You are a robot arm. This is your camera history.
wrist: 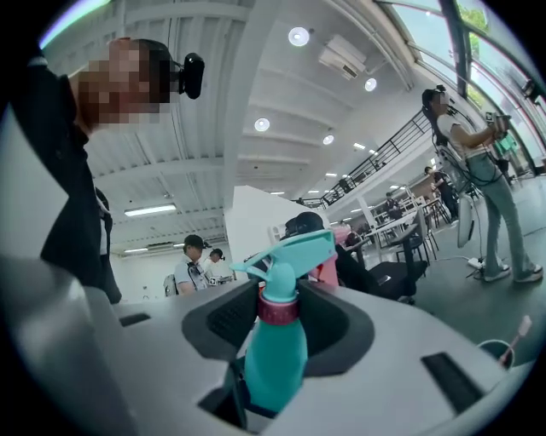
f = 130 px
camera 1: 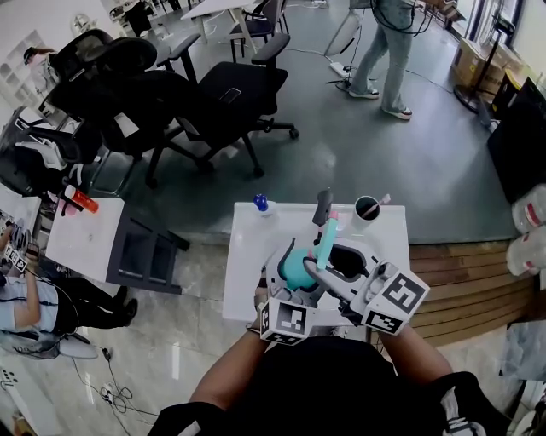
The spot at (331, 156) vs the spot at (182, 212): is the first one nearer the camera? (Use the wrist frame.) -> no
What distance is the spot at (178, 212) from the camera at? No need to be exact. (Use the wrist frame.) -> The spot at (178, 212) is at a depth of 313 cm.
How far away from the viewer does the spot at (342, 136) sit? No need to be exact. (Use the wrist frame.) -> Seen from the camera, the spot at (342, 136) lies at a depth of 522 cm.
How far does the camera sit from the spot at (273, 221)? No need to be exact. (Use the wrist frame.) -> The spot at (273, 221) lies at roughly 417 cm from the camera.
